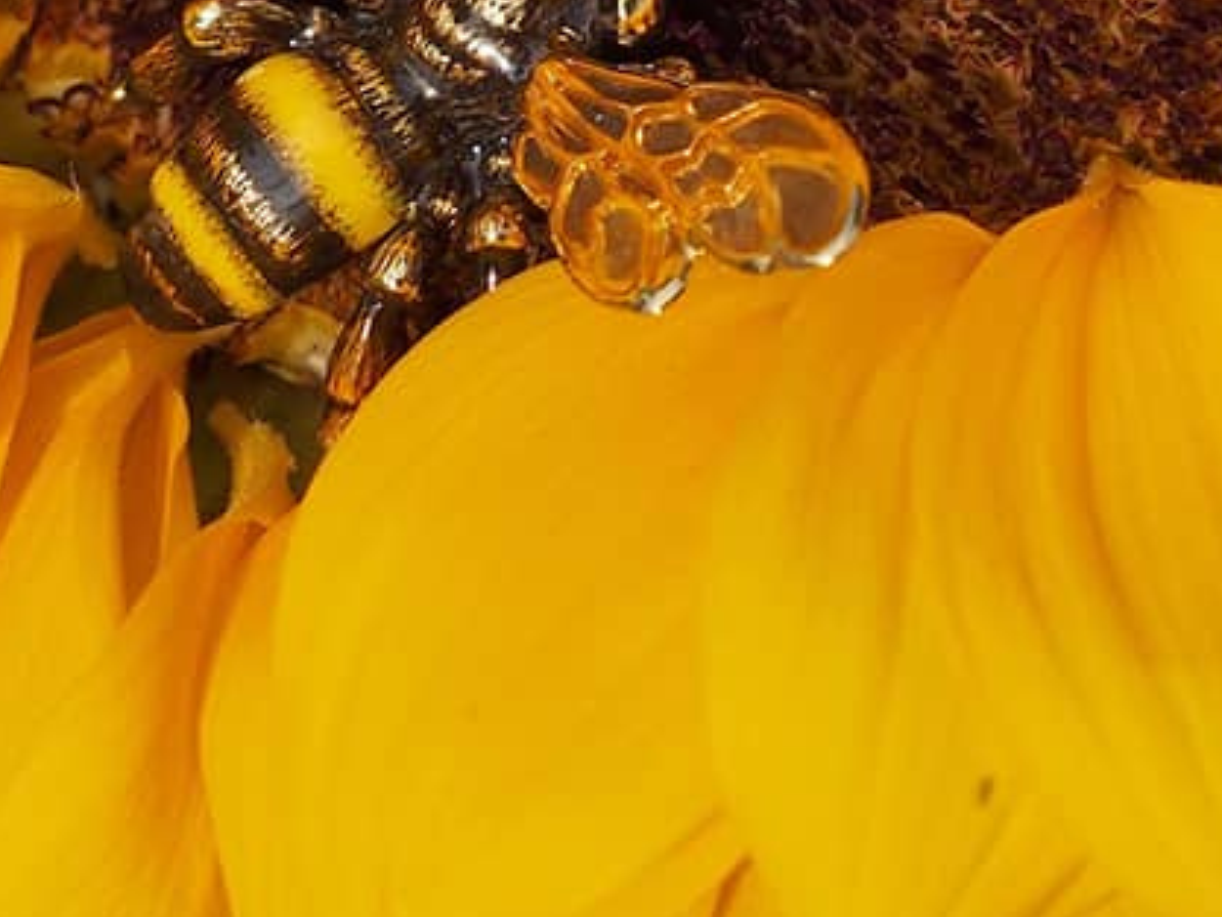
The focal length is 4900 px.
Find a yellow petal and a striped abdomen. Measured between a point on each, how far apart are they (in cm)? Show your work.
Yellow petal: at (33, 909), depth ≈ 17.7 cm
Striped abdomen: at (271, 188), depth ≈ 18.1 cm
Offset in the image plane ≈ 2.7 cm
Depth offset = 18.1 − 17.7 = 0.4 cm
Distance = √(offset in the image plane² + depth offset²) = √(2.7² + 0.4²) = 2.7 cm
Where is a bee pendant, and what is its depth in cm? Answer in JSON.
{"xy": [438, 27], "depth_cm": 18.5}
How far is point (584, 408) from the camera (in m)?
0.181
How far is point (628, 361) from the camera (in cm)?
18.2
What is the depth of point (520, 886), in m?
0.170
